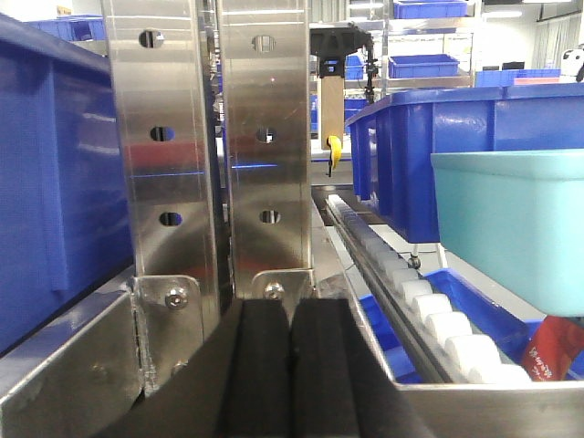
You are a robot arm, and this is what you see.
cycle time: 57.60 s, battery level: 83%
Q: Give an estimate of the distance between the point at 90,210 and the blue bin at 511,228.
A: 11.7 inches
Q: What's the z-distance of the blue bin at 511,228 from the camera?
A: 12.6 inches
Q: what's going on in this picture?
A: it's a view past dark gripper parts and metal plates with holes, with blue bins, a light teal bin and a row of white rollers in what looks like a workshop or warehouse.
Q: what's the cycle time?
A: the cycle time is 57.60 s.
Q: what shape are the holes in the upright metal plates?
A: round
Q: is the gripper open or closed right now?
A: it looks closed, with the dark fingers at the bottom close together.
